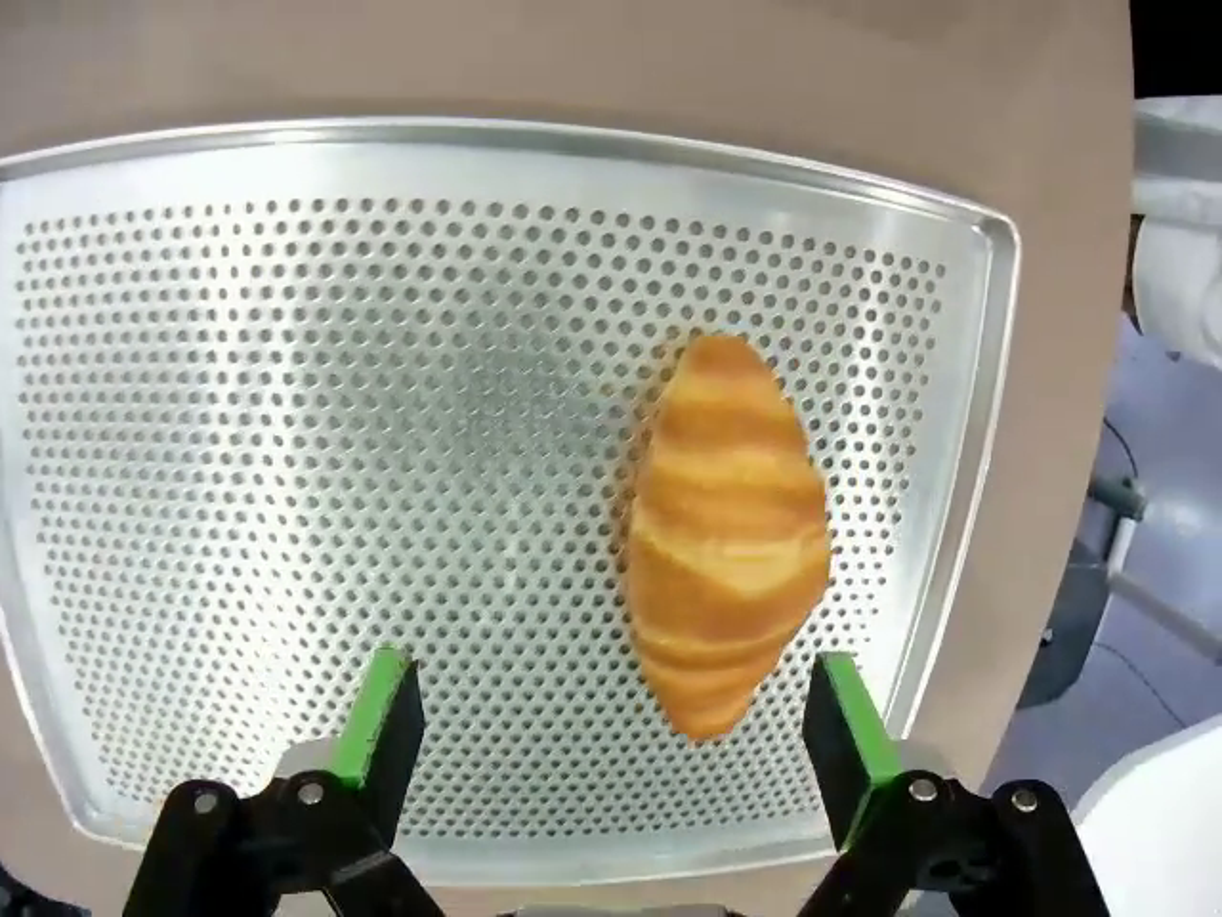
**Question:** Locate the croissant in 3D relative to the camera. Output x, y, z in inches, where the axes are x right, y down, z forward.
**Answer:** (1.3, 0.7, 7.9)

